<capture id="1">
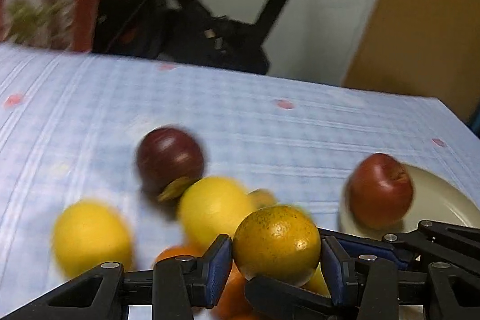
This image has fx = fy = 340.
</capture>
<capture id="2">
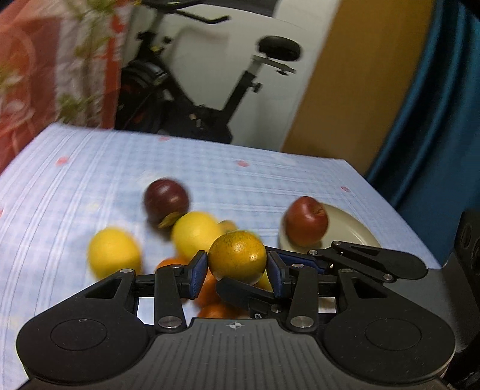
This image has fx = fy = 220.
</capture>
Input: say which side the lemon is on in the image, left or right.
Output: left
